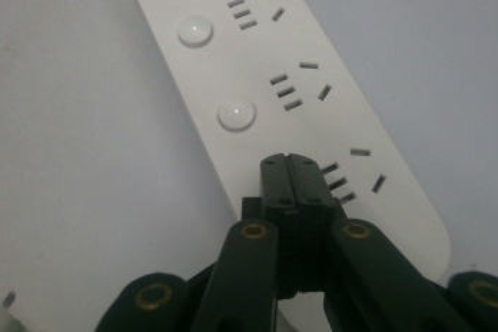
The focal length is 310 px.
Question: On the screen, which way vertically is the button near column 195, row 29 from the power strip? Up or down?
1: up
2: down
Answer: 1

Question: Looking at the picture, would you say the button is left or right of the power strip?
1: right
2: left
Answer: 2

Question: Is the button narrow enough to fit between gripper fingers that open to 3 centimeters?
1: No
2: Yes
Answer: 2

